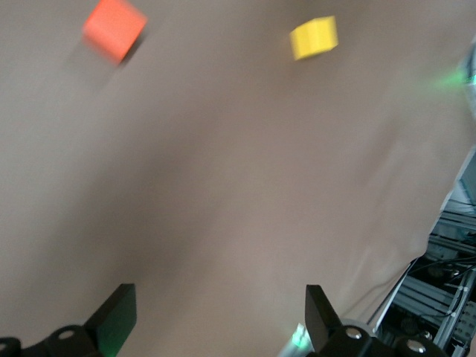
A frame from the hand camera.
Q1. how much to nudge the hand left or right for the orange cube
(in inches) Format: JSON Count right as positive.
A1. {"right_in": -5.6}

Q2. How far in the gripper's pointing direction does the orange cube lie beyond the fingertips? (in inches) Format: JSON
A2. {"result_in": 7.9}

Q3. Which way, up or down in its own camera frame, should the end effector shift to point directly at the orange cube? Format: JSON
A3. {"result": "up"}

